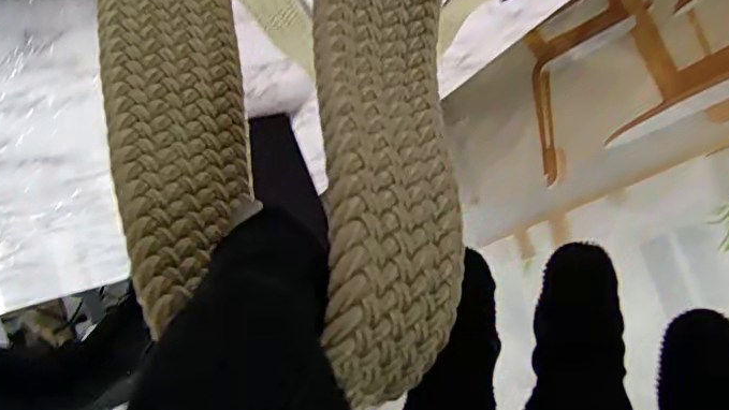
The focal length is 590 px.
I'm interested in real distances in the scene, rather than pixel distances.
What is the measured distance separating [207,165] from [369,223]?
0.121ft

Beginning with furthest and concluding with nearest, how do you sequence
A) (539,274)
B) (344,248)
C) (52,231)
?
(539,274), (52,231), (344,248)

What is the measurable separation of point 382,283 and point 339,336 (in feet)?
0.03

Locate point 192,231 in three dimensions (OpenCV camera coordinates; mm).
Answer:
(-29, 5, 107)

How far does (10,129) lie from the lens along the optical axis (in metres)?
0.44

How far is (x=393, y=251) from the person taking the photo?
0.09 meters

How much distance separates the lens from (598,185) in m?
0.69

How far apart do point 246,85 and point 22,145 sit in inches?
6.53

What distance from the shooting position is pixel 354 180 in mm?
94

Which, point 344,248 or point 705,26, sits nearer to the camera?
point 344,248

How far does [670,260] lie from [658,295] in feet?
0.14

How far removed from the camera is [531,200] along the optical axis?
75.8 cm

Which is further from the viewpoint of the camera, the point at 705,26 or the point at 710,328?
the point at 705,26

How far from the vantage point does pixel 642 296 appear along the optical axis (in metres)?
0.65

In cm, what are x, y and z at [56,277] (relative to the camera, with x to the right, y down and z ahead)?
(-43.7, 10.8, 89.8)

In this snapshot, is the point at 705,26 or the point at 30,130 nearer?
the point at 30,130

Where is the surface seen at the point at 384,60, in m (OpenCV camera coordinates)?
(0.004, -0.023, 0.100)

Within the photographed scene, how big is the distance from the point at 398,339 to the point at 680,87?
641 mm

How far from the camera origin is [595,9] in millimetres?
682

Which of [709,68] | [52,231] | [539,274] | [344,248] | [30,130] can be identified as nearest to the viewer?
[344,248]

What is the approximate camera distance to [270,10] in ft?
1.31

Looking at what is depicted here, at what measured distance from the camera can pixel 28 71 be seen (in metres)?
0.38

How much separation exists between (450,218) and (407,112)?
19 mm
